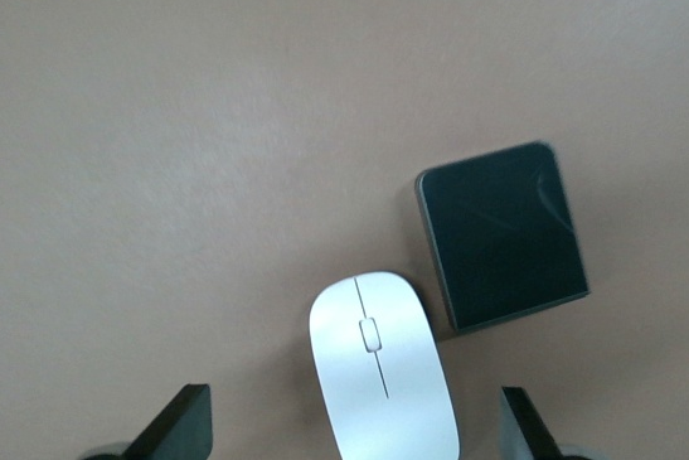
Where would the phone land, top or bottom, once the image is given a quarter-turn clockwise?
bottom
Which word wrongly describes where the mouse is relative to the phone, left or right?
right
